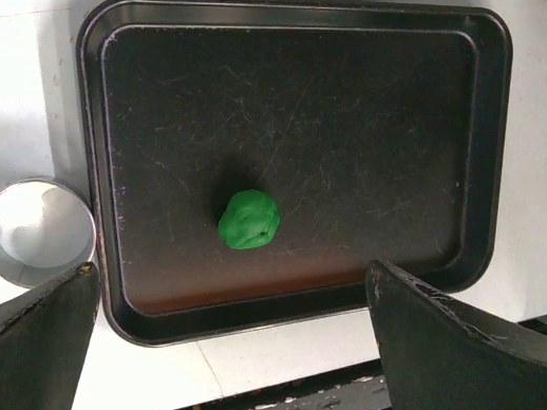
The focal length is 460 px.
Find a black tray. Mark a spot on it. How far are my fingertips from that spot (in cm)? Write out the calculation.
Where the fingertips would meet: at (231, 268), depth ≈ 14.9 cm
Black tray: at (326, 103), depth ≈ 35.9 cm
Ahead = object depth − fingertip depth = 35.9 − 14.9 = 21.0 cm
Right of the fingertips ≈ 7.2 cm
Down from the fingertips ≈ -10.6 cm
Distance = √(ahead² + right² + down²) = √(21.0² + 7.2² + (-10.6)²) = 24.6 cm
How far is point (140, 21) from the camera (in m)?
0.30
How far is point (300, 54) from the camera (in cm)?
34.4
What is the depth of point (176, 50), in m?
0.32
